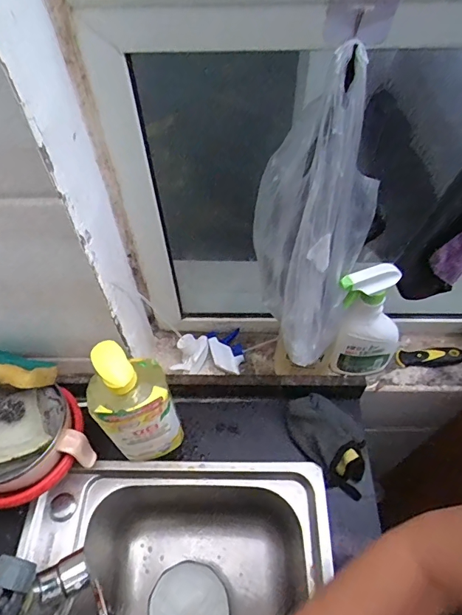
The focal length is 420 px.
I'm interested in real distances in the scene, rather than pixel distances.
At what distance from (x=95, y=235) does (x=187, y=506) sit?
530mm

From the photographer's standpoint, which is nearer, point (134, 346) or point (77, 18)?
point (77, 18)

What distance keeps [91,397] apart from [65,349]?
0.435ft

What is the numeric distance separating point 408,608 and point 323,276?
319 millimetres

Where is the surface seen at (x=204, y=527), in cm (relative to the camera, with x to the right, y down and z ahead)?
(-4.8, 39.0, 74.9)

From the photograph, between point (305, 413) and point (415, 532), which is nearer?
point (415, 532)

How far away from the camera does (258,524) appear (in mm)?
745

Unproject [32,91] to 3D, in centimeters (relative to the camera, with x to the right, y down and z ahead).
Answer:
(-15.1, -16.4, 32.1)

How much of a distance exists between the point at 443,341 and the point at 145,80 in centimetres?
66.1

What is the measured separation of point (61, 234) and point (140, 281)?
0.228 m

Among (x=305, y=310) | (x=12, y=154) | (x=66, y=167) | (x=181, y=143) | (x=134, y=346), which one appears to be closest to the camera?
(x=12, y=154)

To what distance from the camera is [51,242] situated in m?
0.426

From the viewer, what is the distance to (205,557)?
28.96 inches

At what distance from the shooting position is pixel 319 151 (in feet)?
1.324

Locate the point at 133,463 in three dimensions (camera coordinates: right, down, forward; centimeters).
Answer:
(-14.4, 23.2, 62.8)

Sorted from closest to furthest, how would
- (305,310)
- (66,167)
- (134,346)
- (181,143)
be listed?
(66,167) < (305,310) < (134,346) < (181,143)

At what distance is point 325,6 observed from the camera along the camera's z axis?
34.3 cm

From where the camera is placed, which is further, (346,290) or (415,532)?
(346,290)

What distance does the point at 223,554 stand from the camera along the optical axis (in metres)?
0.735

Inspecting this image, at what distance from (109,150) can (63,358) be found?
31.6 centimetres

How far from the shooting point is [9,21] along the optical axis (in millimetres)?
288

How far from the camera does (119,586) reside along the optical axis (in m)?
0.716

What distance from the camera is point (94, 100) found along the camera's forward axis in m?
0.412
